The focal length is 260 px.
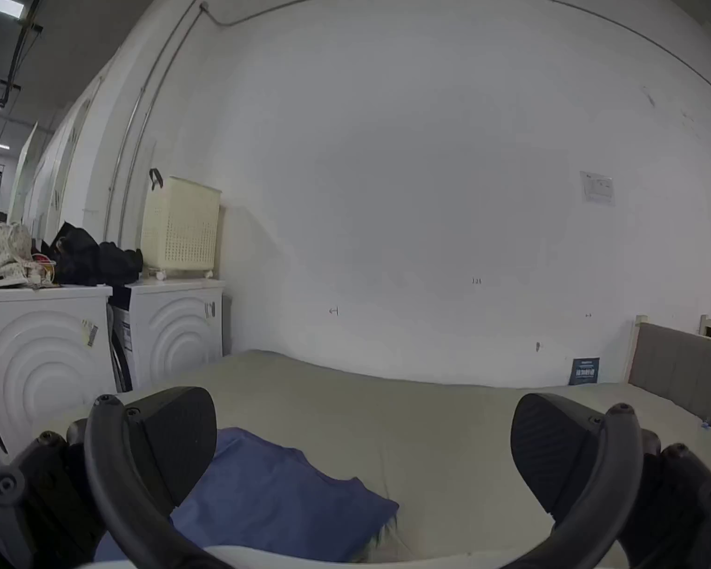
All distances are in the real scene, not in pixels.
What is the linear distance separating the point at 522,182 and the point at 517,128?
29.3 cm

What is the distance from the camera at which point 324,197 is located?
4.064 ft

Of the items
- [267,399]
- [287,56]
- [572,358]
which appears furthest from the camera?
[287,56]

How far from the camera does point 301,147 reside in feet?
4.13

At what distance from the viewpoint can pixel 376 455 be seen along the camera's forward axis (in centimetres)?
58.3

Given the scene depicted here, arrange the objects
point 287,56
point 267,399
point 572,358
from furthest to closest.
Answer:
point 287,56 > point 572,358 > point 267,399

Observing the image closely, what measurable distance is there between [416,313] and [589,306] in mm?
870

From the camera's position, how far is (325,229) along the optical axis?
4.081 ft

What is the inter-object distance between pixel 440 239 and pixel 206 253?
1195mm

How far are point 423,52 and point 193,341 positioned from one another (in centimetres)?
193.1

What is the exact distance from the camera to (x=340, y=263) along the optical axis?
4.046ft

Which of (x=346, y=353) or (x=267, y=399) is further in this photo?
(x=346, y=353)

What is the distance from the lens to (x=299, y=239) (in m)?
1.28

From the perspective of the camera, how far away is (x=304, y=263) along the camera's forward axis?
1.28 meters

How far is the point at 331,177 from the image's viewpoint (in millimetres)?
1224

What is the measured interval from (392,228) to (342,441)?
88.2cm

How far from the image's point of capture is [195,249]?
120.5cm

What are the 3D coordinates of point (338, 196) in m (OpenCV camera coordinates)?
(-0.083, -0.419, 1.220)

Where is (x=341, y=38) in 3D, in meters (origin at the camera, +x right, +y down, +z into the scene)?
(-0.107, -1.527, 1.171)

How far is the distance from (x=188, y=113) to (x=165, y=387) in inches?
76.98

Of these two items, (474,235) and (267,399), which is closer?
(267,399)

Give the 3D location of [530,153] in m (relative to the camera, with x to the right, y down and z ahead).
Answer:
(0.835, -0.619, 0.977)
